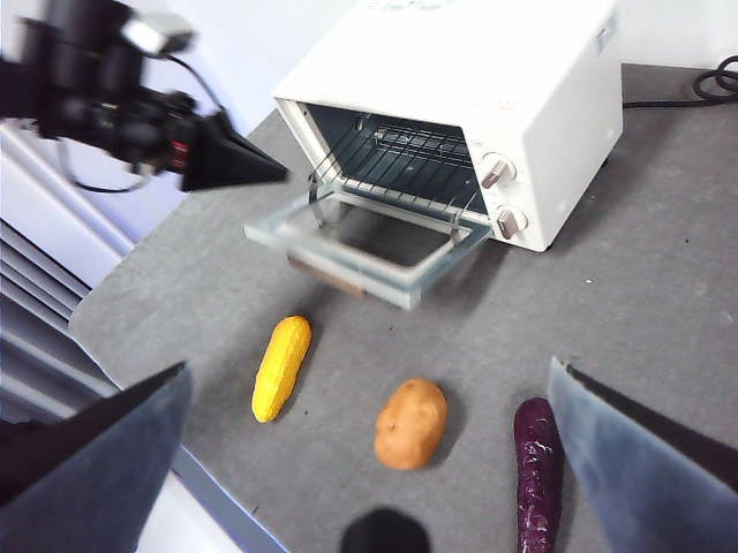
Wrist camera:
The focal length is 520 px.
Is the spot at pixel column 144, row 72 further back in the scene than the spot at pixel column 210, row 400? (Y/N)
N
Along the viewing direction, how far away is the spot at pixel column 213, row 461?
Approx. 61.2 centimeters
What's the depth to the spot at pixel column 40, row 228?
Approx. 137.7 centimeters
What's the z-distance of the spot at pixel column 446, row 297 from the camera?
Approx. 62.8 centimeters
